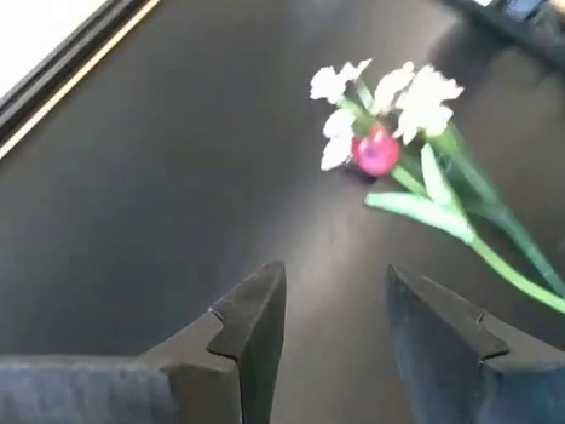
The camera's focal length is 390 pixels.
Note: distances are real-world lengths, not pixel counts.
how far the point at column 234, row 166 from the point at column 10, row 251 Roughly 20.5 centimeters.
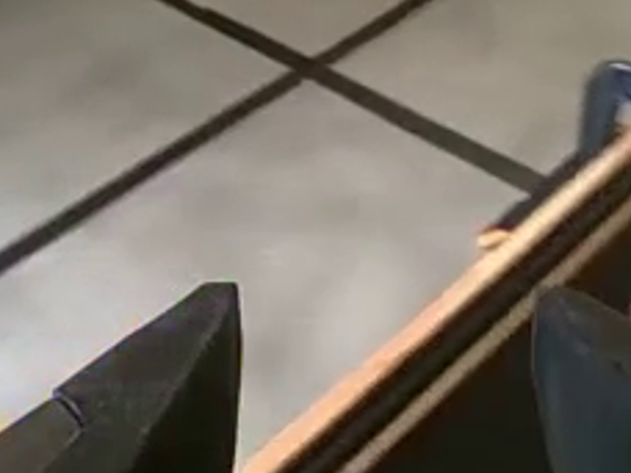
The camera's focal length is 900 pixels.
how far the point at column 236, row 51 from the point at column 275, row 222 Roughly 74.8 centimeters.
